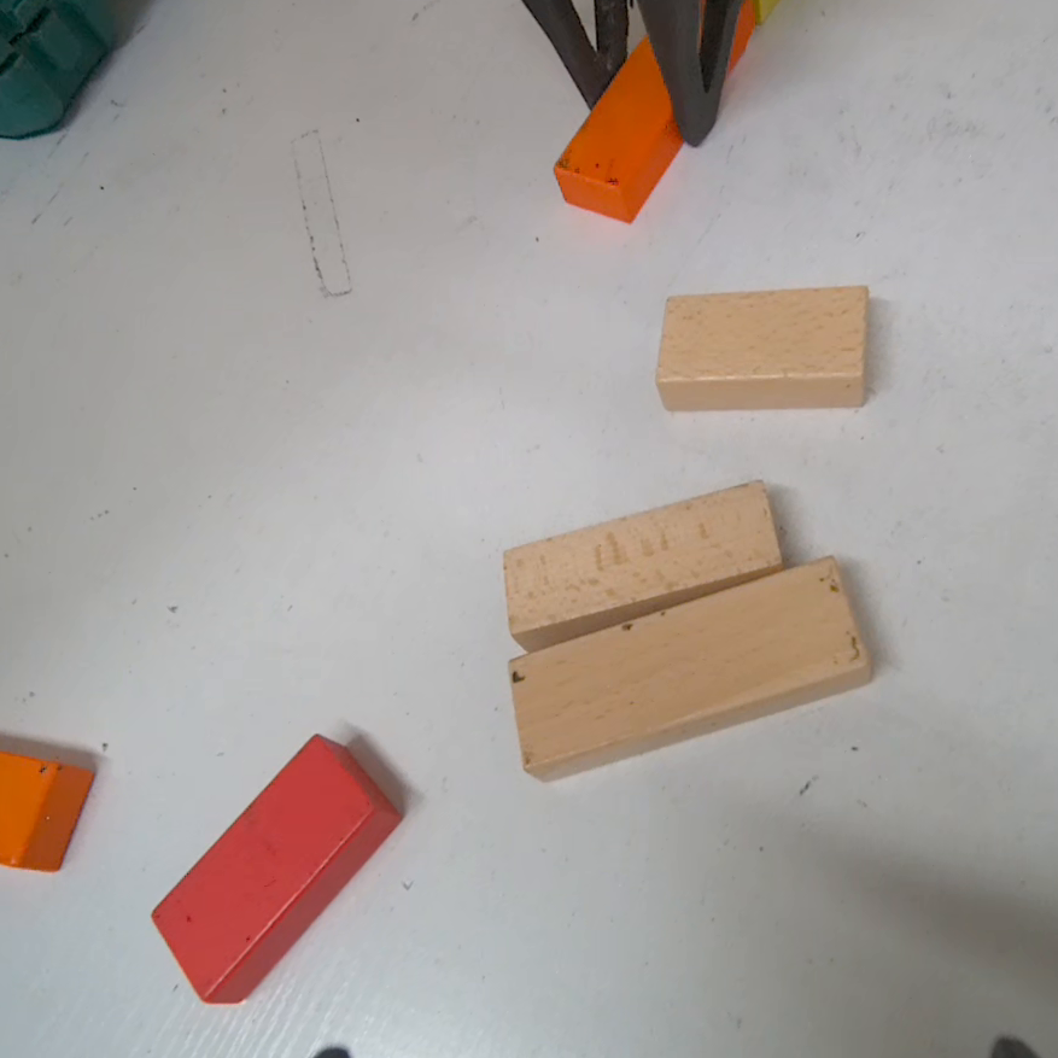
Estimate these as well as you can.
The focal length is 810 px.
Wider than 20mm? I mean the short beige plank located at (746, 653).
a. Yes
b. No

a.

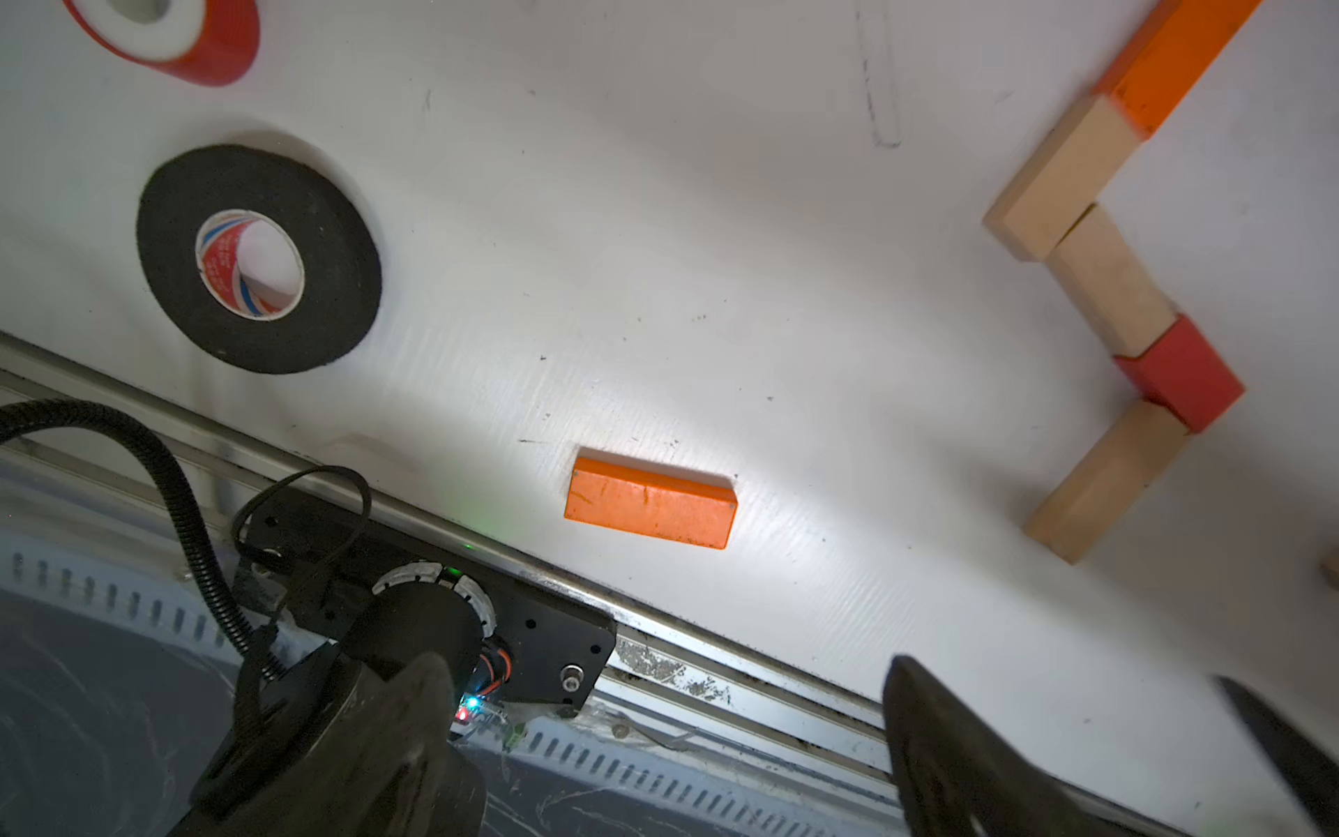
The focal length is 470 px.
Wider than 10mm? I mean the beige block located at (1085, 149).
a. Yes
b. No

a.

